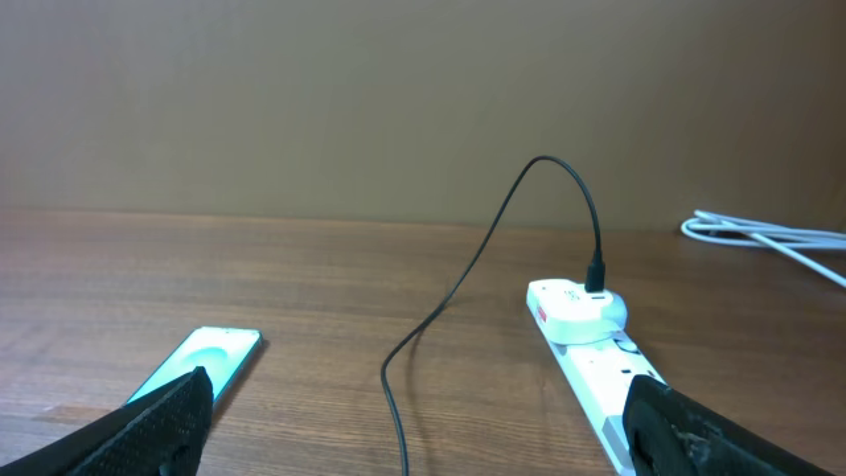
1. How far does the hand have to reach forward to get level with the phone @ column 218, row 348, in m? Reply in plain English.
The forward offset of the phone @ column 218, row 348 from the gripper's fingertips along the approach axis is 0.225 metres.
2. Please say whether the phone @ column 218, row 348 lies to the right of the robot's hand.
no
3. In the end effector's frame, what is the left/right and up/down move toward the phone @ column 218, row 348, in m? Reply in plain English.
Aligning the claw with the phone @ column 218, row 348 in the gripper frame takes 0.176 metres left and 0.172 metres down.
